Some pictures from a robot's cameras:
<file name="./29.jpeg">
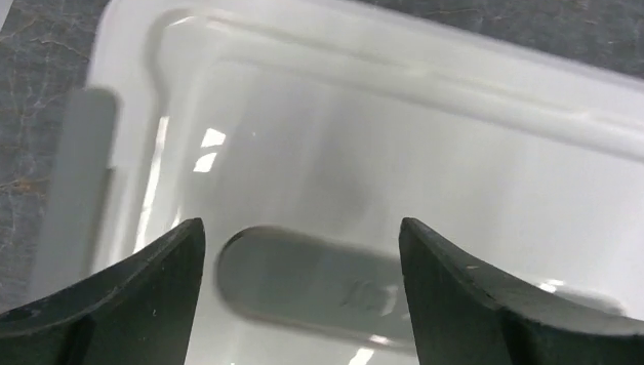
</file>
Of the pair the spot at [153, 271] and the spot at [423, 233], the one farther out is the spot at [423, 233].
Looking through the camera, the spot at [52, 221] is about 299 mm away.
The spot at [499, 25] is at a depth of 330 mm.
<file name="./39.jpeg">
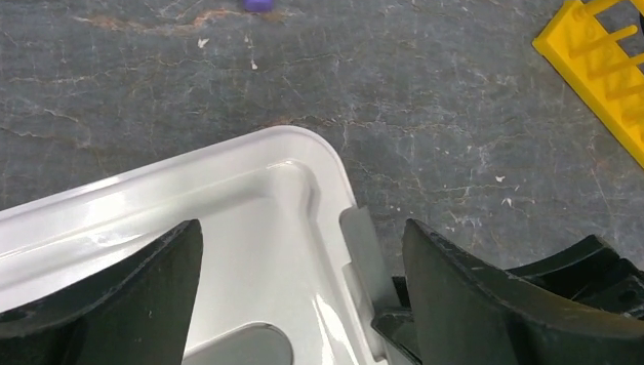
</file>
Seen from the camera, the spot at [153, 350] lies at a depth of 99 mm.
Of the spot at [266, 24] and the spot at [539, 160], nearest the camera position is the spot at [266, 24].
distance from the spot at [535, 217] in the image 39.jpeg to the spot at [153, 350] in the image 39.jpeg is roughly 446 mm
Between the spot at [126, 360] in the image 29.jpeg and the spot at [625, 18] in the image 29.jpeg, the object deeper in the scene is the spot at [625, 18] in the image 29.jpeg.
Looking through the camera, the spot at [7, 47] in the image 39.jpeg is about 329 mm away.
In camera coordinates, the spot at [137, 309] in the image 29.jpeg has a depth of 89 mm.
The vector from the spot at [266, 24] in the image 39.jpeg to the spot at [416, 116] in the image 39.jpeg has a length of 166 mm.
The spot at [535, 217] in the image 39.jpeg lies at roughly 463 mm from the camera.
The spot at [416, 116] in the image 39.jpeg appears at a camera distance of 431 mm.
